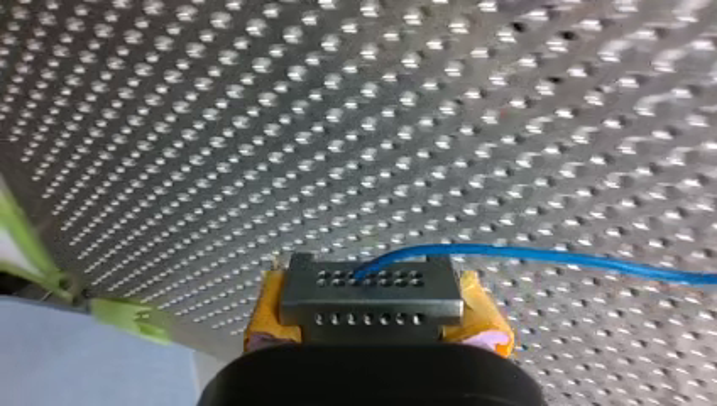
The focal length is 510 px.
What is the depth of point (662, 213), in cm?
24.1
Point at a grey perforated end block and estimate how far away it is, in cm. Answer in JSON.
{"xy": [391, 308], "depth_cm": 11.4}
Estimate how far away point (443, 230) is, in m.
0.30
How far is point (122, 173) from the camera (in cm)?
37.4
